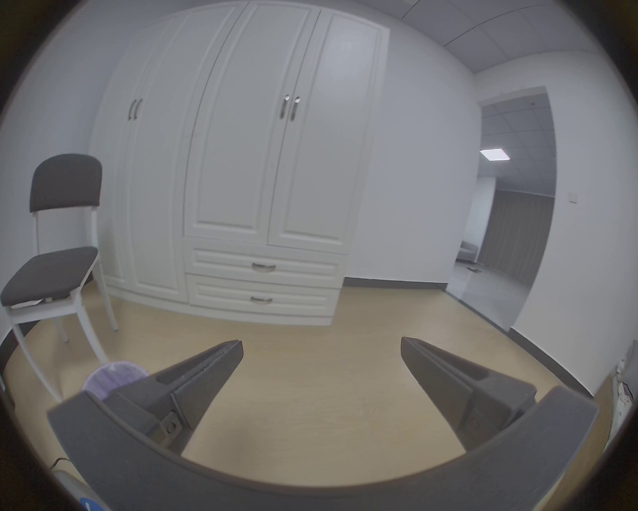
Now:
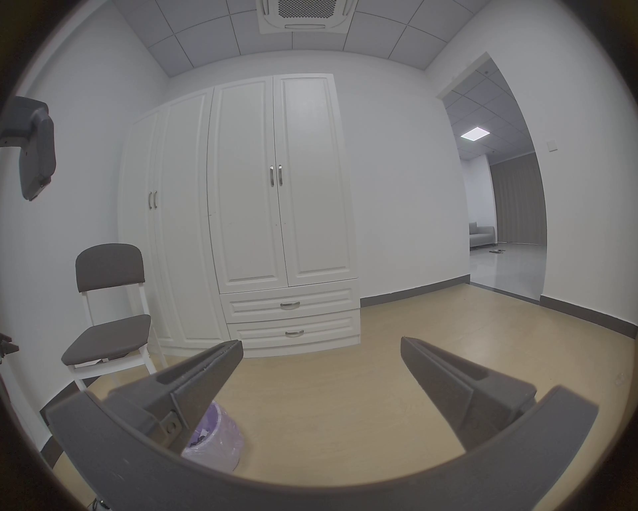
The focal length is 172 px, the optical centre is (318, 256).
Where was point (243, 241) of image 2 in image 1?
[226, 176]
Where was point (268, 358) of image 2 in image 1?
[226, 321]
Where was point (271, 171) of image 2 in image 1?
[285, 101]
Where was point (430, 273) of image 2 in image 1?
[412, 271]
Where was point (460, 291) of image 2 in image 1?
[435, 297]
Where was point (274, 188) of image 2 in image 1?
[283, 121]
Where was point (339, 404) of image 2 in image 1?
[298, 393]
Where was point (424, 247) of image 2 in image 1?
[415, 244]
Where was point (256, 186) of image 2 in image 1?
[260, 113]
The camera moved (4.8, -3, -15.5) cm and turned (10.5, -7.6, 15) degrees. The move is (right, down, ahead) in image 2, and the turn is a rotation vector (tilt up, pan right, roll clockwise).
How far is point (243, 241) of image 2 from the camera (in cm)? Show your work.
In image 1: (226, 176)
Lens distortion: too large to triangulate
Depth ≈ 87.6 cm
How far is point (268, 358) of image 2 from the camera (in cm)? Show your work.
In image 1: (226, 321)
Lens distortion: too large to triangulate
Depth ≈ 95.4 cm
